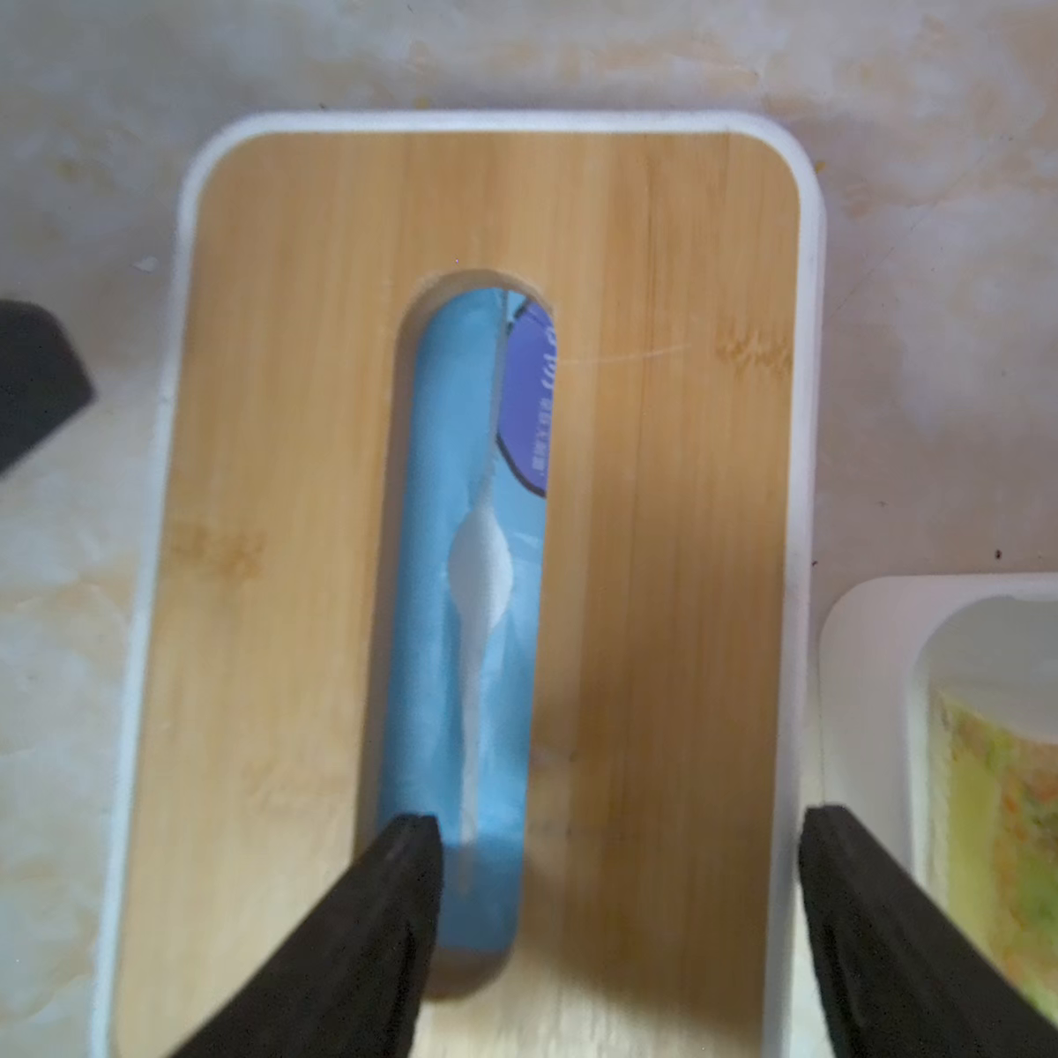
How far away does the blue tissue pack sit from the point where this was shot, in metres? Reply in plain English.

The distance between the camera and the blue tissue pack comes out to 0.114 metres.

Judging by the image, how wide do you think the blue tissue pack is, in metres? Reply in plain English.

The estimated width of the blue tissue pack is 0.029 metres.

